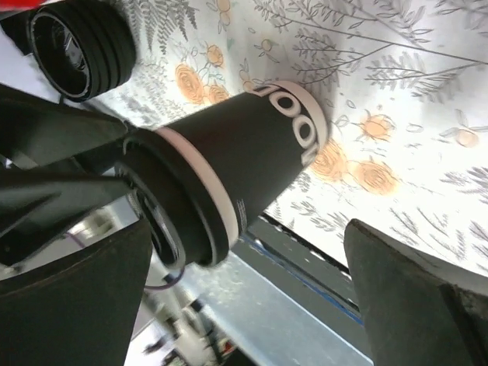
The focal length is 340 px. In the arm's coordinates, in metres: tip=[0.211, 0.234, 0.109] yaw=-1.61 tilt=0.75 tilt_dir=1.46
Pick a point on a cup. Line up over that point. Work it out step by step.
Cup: pixel (227, 172)
Where the gripper would land: (369, 118)
Gap right in the image ≈ -0.027 m
Gap up in the image ≈ 0.003 m
Image right, in the arm's axes = (cos(yaw), sin(yaw)) = (cos(-1.61), sin(-1.61)) = (-0.039, -0.999)
Image up, in the arm's axes = (-sin(yaw), cos(yaw)) = (0.999, -0.039)
Move = gap right × image right + gap up × image up = -0.027 × (-0.039, -0.999) + 0.003 × (0.999, -0.039) = (0.004, 0.027) m
Goal = tip + move = (0.211, 0.234) + (0.004, 0.027) = (0.215, 0.261) m
Distance to move = √(0.004² + 0.027²) = 0.027 m
Lined up to begin with (within 0.02 m)? 0.027 ≥ 0.02, so no
